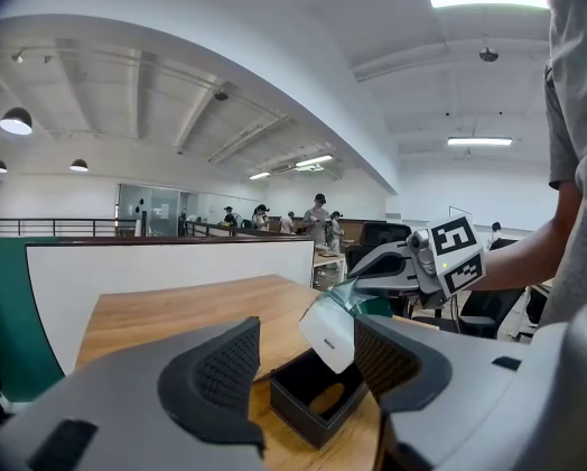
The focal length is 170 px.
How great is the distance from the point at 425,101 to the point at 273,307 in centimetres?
381.3

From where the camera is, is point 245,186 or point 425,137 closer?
point 425,137

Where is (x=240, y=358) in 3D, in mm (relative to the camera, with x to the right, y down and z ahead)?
(-34, 76, 90)

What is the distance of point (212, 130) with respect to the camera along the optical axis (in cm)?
411.9

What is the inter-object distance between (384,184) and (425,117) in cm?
165.5

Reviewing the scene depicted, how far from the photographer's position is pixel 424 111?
88.43 inches

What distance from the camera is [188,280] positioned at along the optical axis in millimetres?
811

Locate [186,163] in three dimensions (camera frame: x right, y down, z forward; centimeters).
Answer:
(-394.2, -261.4, 540.1)

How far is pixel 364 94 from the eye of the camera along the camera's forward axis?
2113mm

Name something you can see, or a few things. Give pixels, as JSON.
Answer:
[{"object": "black open-topped box", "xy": [311, 398]}]

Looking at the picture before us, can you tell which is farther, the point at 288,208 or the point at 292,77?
the point at 288,208

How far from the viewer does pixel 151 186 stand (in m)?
4.782

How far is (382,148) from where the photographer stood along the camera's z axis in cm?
276.3

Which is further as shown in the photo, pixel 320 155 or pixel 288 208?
pixel 288 208

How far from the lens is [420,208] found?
3532 mm

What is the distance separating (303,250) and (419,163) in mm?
4262

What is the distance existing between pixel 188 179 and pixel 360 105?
5970 millimetres

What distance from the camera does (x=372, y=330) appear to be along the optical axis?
89 mm
